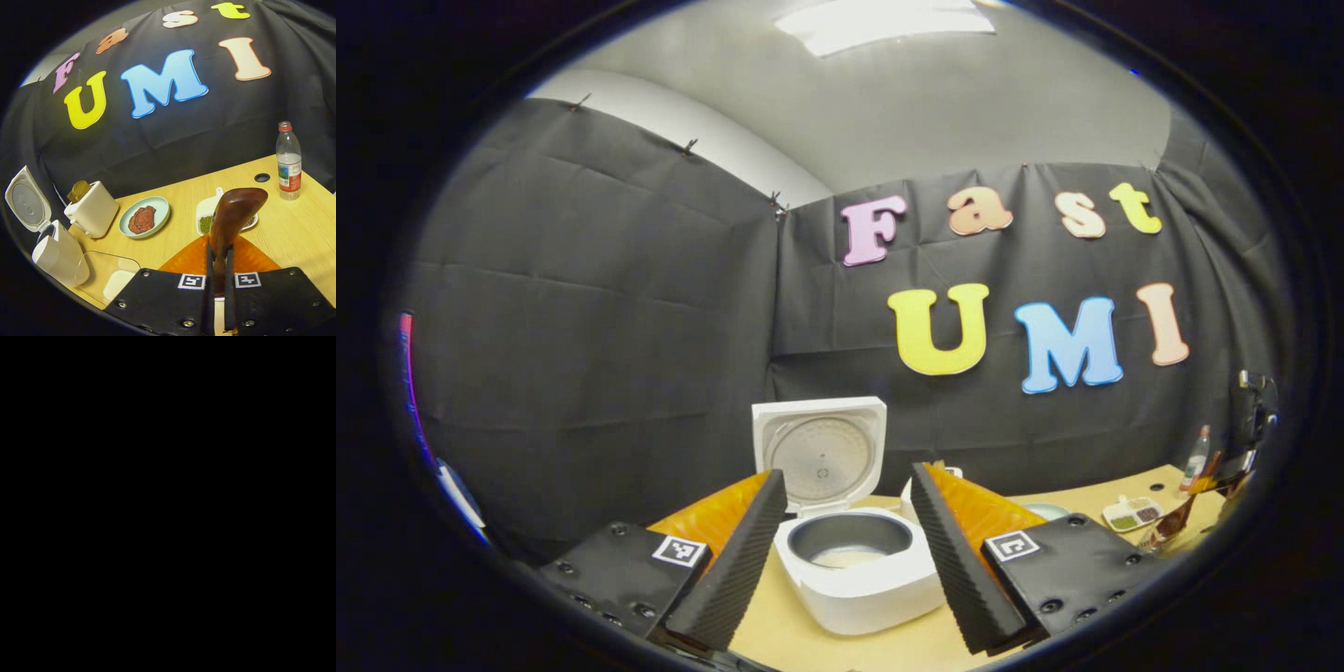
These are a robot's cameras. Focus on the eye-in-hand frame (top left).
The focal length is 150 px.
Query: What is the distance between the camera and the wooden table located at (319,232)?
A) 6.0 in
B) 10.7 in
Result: A)
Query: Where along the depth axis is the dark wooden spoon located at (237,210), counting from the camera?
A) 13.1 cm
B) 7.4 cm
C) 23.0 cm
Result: B)
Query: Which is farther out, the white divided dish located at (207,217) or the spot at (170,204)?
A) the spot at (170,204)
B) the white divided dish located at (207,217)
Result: A)
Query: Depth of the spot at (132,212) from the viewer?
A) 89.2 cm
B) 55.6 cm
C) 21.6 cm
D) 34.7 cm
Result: B)
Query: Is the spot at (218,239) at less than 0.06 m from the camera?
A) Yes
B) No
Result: B)
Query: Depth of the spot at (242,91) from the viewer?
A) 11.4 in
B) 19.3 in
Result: B)
